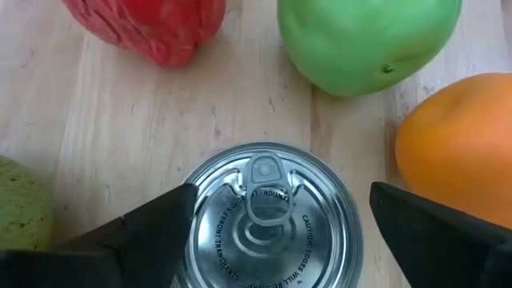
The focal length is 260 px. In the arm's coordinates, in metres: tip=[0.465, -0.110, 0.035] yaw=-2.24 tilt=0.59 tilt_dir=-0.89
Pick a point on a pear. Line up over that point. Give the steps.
Pear: pixel (20, 209)
Where the gripper would land: (274, 193)
Gap right in the image ≈ -0.098 m
Gap up in the image ≈ -0.007 m
Image right, in the arm's axes = (cos(yaw), sin(yaw)) = (cos(-2.24), sin(-2.24)) = (-0.620, -0.784)
Image up, in the arm's axes = (-sin(yaw), cos(yaw)) = (0.784, -0.620)
Move = gap right * image right + gap up * image up = -0.098 * (-0.620, -0.784) + (-0.007) * (0.784, -0.620) = (0.055, 0.081) m
Goal = tip + move = (0.465, -0.110) + (0.055, 0.081) = (0.520, -0.029) m
Length of the move = sqrt(0.055^2 + 0.081^2) = 0.098 m
Lined up before the move (within 0.02 m)? 0.098 >= 0.02, so no
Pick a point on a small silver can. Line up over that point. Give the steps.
Small silver can: pixel (264, 220)
Where the gripper would land: (274, 193)
Gap right in the image ≈ -0.005 m
Gap up in the image ≈ -0.013 m
Image right, in the arm's axes = (cos(yaw), sin(yaw)) = (cos(-2.24), sin(-2.24)) = (-0.620, -0.784)
Image up, in the arm's axes = (-sin(yaw), cos(yaw)) = (0.784, -0.620)
Move = gap right * image right + gap up * image up = -0.005 * (-0.620, -0.784) + (-0.013) * (0.784, -0.620) = (-0.007, 0.012) m
Goal = tip + move = (0.465, -0.110) + (-0.007, 0.012) = (0.458, -0.098) m
Length of the move = sqrt((-0.007)^2 + 0.012^2) = 0.014 m
Lined up before the move (within 0.02 m)? 0.014 < 0.02, so yes
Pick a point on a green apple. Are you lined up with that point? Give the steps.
Green apple: pixel (368, 40)
Where the gripper would land: (274, 193)
Gap right in the image ≈ 0.030 m
Gap up in the image ≈ 0.056 m
Image right, in the arm's axes = (cos(yaw), sin(yaw)) = (cos(-2.24), sin(-2.24)) = (-0.620, -0.784)
Image up, in the arm's axes = (-sin(yaw), cos(yaw)) = (0.784, -0.620)
Move = gap right * image right + gap up * image up = 0.030 * (-0.620, -0.784) + 0.056 * (0.784, -0.620) = (0.025, -0.058) m
Goal = tip + move = (0.465, -0.110) + (0.025, -0.058) = (0.490, -0.168) m
Length of the move = sqrt(0.025^2 + (-0.058)^2) = 0.063 m
Lined up (within 0.02 m)? 0.063 >= 0.02, so no
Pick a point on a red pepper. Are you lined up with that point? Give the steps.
Red pepper: pixel (153, 25)
Where the gripper would land: (274, 193)
Gap right in the image ≈ -0.053 m
Gap up in the image ≈ 0.062 m
Image right, in the arm's axes = (cos(yaw), sin(yaw)) = (cos(-2.24), sin(-2.24)) = (-0.620, -0.784)
Image up, in the arm's axes = (-sin(yaw), cos(yaw)) = (0.784, -0.620)
Move = gap right * image right + gap up * image up = -0.053 * (-0.620, -0.784) + 0.062 * (0.784, -0.620) = (0.081, 0.003) m
Goal = tip + move = (0.465, -0.110) + (0.081, 0.003) = (0.546, -0.107) m
Length of the move = sqrt(0.081^2 + 0.003^2) = 0.081 m
Lined up (within 0.02 m)? 0.081 >= 0.02, so no
